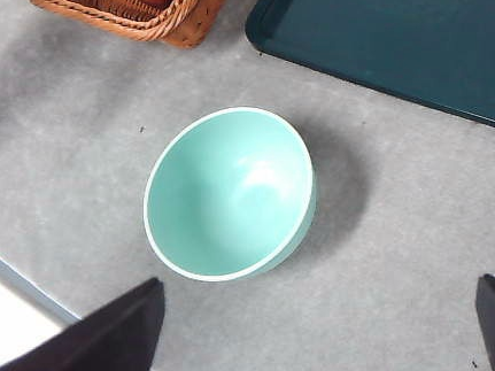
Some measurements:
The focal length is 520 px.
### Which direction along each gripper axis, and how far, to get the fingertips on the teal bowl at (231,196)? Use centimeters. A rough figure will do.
Shift 7 centimeters to the left, 9 centimeters down and 25 centimeters forward.

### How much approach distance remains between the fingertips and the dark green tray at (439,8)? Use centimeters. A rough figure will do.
32 centimeters more.

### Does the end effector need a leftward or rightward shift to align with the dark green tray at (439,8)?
Right, no doubt.

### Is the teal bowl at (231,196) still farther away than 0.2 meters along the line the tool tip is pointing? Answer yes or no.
Yes

